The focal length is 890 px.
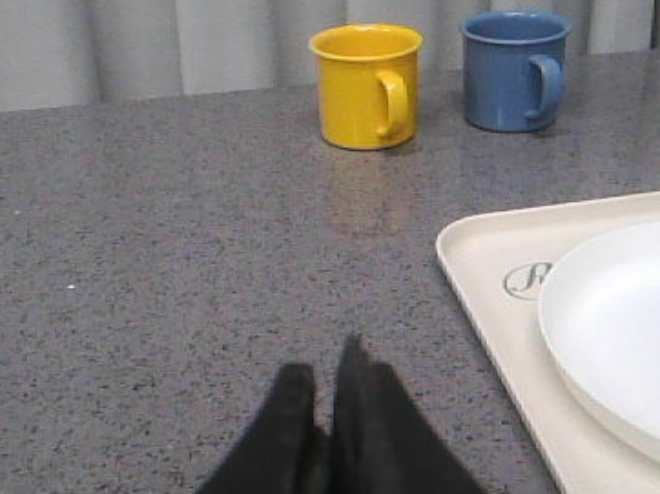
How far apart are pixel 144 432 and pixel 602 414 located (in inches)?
7.17

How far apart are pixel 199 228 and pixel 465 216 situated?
0.514ft

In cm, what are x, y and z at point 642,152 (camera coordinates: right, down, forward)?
(20.7, -6.3, 58.9)

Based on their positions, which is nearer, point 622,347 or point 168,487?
point 168,487

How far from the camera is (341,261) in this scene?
0.484 metres

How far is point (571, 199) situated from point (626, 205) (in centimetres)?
3.9

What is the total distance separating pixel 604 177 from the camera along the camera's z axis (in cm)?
56.0

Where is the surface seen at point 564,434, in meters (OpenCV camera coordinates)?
(0.092, 0.074, 0.353)

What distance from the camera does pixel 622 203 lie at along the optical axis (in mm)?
502

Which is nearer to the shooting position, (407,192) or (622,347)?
(622,347)

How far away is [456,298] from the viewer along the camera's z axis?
447 millimetres

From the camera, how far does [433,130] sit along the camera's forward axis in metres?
0.644

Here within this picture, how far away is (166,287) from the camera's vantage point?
47.0cm

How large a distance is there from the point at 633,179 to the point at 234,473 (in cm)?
51.0

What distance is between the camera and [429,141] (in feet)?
2.057

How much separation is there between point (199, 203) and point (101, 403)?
19.7 cm

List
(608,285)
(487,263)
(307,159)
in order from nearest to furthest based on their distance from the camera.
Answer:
(608,285)
(487,263)
(307,159)

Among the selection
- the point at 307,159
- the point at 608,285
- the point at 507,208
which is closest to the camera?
the point at 608,285

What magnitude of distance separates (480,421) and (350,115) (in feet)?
0.962

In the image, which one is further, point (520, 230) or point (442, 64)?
point (442, 64)

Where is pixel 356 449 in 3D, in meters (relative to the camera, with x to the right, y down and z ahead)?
(0.003, 0.023, 0.101)

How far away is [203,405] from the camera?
383 millimetres

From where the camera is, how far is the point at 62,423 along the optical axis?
1.238 feet
